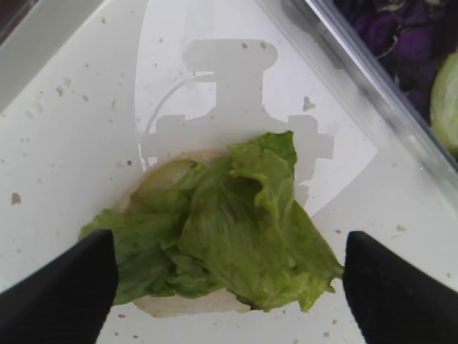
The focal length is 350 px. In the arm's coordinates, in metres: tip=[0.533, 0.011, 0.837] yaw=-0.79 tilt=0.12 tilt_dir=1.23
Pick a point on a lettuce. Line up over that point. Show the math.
Lettuce: at (229, 223)
Spot straight below the gripper: (232, 233)
Gap right in the image: about -0.001 m
Gap up in the image: about 0.004 m
Image right, in the arm's axes = (cos(yaw), sin(yaw)) = (cos(-0.79), sin(-0.79)) = (0.704, -0.710)
Image up, in the arm's axes = (-sin(yaw), cos(yaw)) = (0.710, 0.704)
Move = gap right * image right + gap up * image up = -0.001 * (0.704, -0.710) + 0.004 * (0.710, 0.704) = (0.002, 0.004) m
Target = tip + move = (0.533, 0.011) + (0.002, 0.004) = (0.535, 0.015) m
Length of the move = sqrt(0.002^2 + 0.004^2) = 0.004 m
Lined up to begin with (within 0.02 m)? 0.004 < 0.02, so yes
